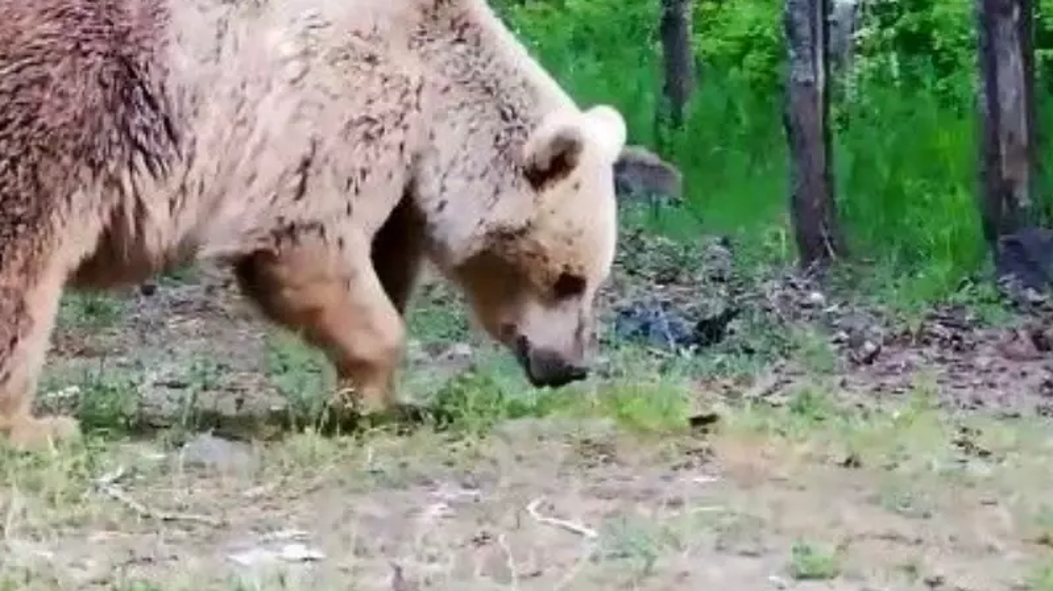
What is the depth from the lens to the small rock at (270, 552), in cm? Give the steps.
Edges: (227, 557), (321, 551)
True size parallel to the image plane ≈ 20.7 cm
Size in pixels = √((321 − 227)² + (557 − 551)²) = 94 px
Focal length ≈ 2250 px
Depth = focal length × true size / size in pixels = 2250 × 20.7 / 94 = 495.5 cm
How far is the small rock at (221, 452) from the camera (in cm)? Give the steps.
Edges: (182, 445), (253, 460)
True size parallel to the image plane ≈ 19.0 cm
Size in pixels = √((253 − 182)² + (460 − 445)²) = 73 px
Depth = focal length × true size / size in pixels = 2250 × 19.0 / 73 = 585.6 cm
